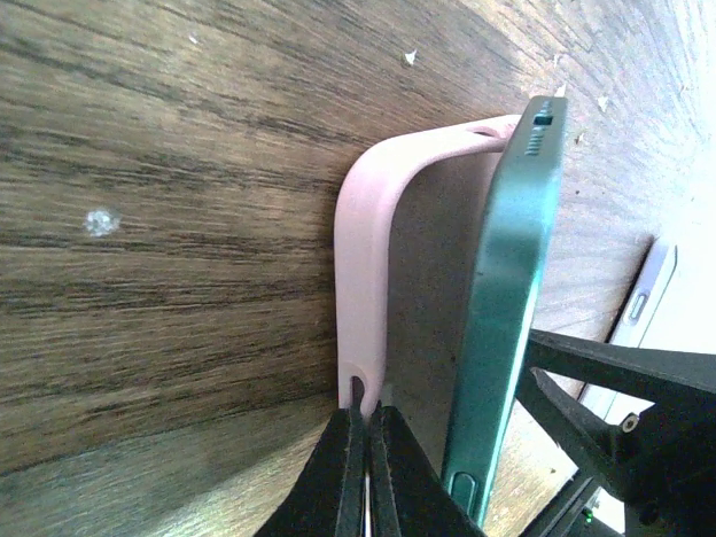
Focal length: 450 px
(1) For this image, determine the depth of the pink case located at (362, 278). Reply in plain English.
Solution: 7.7 cm.
(2) Report the depth value at point (582, 417). Reply in plain English.
Solution: Looks like 14.8 cm.
(3) From the camera, how far is the teal phone located at (508, 312)? Reply in plain English.
Solution: About 6.0 cm from the camera.
(4) What's the depth to the counter located at (164, 163)? Reply in plain English.
Solution: 5.8 cm, roughly.
(5) Need depth of point (359, 371) from the camera. Reply in plain English.
Solution: Estimated at 8.6 cm.
(6) Measure the counter located at (164, 163) to the pink case located at (362, 278), straight line. Reply in plain English.
Solution: Straight line: 3.6 cm.
(7) How far away from the viewer does point (379, 391) sit? Reply in plain English.
Solution: It's roughly 8.7 cm from the lens.
